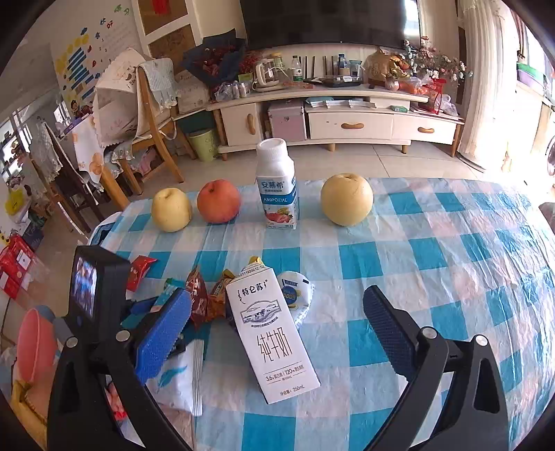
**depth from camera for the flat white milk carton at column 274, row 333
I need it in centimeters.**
18.3

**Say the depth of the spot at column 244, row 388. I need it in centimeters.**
18.8

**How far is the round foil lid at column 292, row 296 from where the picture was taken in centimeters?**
23.1

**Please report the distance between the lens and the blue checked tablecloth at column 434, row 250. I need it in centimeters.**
26.3

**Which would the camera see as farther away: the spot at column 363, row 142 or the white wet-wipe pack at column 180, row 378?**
spot at column 363, row 142

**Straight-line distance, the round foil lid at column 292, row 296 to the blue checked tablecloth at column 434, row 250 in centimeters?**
22.8

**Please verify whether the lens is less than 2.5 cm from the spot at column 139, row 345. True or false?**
False.

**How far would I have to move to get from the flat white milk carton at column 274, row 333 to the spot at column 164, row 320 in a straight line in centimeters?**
13.0

